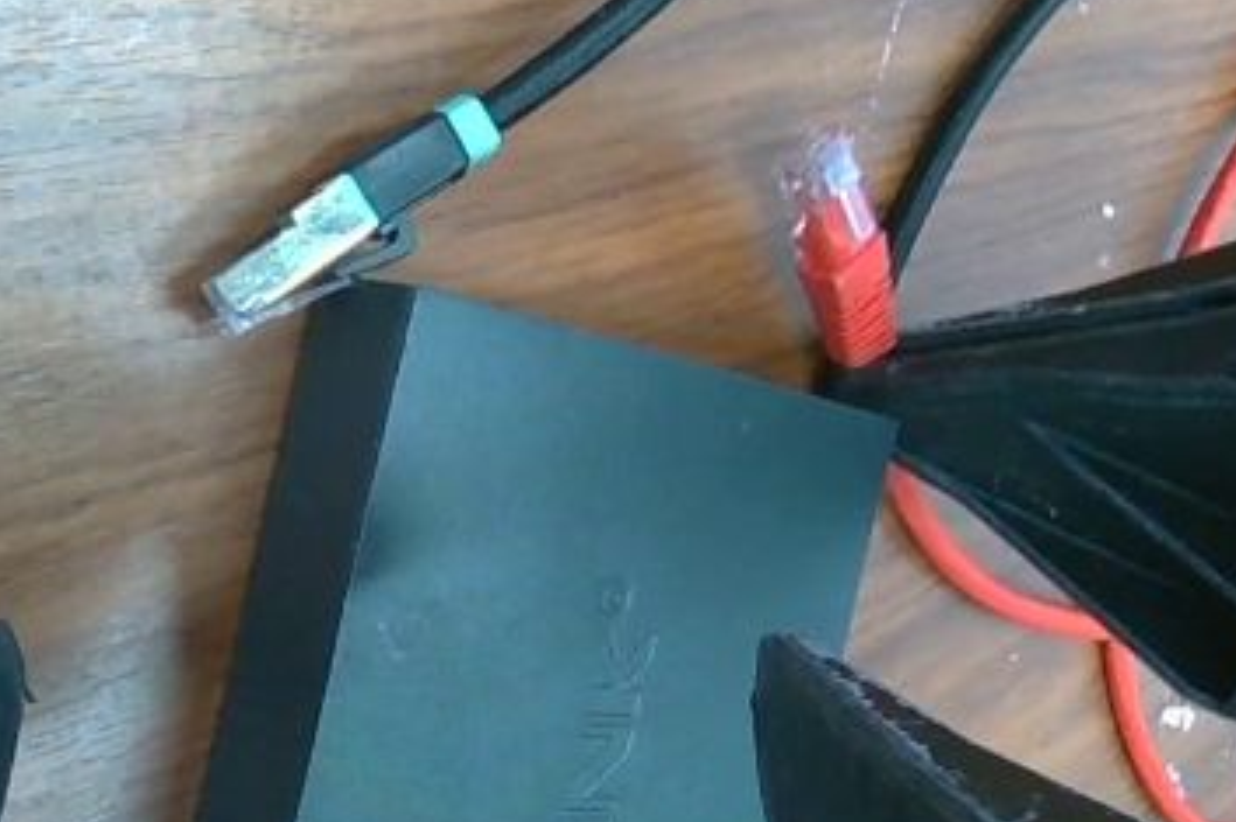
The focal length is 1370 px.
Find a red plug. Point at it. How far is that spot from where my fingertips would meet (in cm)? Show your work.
Where the fingertips would meet: at (381, 660), depth ≈ 14.8 cm
Red plug: at (842, 250), depth ≈ 21.8 cm
Forward = object depth − fingertip depth = 21.8 − 14.8 = 7.0 cm
Right of the fingertips ≈ 7.0 cm
Down from the fingertips ≈ -5.4 cm
Total distance = √(forward² + right² + down²) = √(7.0² + 7.0² + (-5.4)²) = 11.3 cm
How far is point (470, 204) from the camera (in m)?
0.202
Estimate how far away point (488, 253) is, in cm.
20.5
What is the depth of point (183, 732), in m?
0.188
